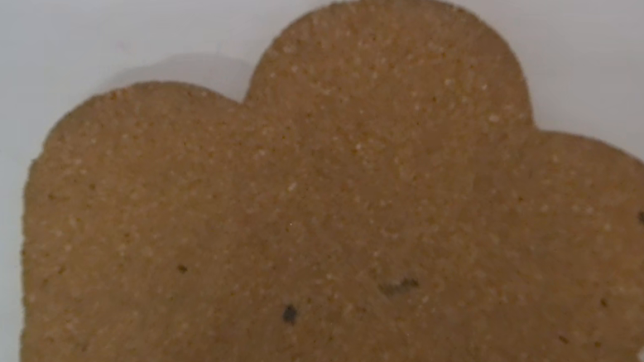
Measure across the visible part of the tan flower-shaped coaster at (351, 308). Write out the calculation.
True size: about 11.1 cm
Edges: (20, 353), (639, 355)
Size in the image = sqrt((639 - 20)^2 + (355 - 353)^2) = 619 px
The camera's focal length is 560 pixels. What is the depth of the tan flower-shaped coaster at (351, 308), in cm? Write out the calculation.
Depth = focal length * true size / size in the image = 560 * 11.1 / 619 = 10.0 cm
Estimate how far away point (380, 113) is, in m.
0.098
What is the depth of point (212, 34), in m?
0.105
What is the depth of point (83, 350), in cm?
9.9
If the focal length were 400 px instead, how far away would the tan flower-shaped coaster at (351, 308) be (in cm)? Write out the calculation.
Depth = focal length * true size / size in the image = 400 * 11.1 / 619 = 7.2 cm
